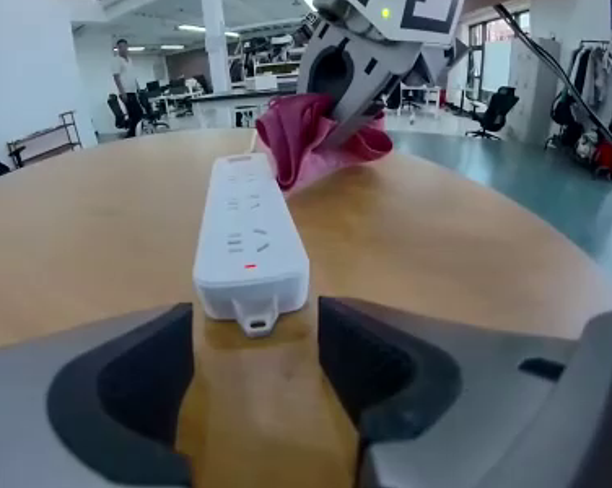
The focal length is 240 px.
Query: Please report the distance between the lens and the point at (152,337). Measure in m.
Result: Around 0.063 meters.
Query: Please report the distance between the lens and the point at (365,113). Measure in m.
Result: Around 0.182 meters.
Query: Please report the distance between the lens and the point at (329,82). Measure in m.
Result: Around 0.191 meters.
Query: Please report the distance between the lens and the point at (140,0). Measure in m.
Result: Around 2.238 meters.
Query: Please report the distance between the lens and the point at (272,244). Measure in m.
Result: Around 0.120 meters.
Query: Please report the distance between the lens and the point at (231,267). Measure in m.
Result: Around 0.111 meters.
